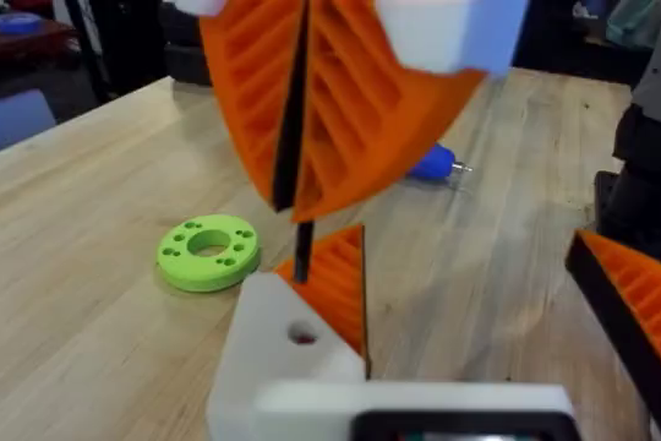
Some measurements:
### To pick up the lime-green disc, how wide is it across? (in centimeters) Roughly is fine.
The lime-green disc: about 9cm.

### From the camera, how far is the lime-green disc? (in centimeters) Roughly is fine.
Roughly 42cm.

